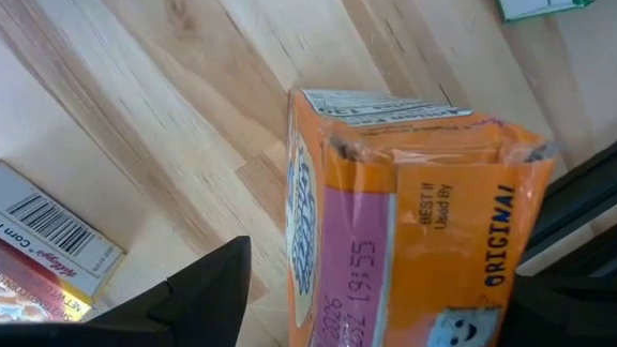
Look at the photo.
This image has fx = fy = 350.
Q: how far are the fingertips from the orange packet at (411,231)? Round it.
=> 6 cm
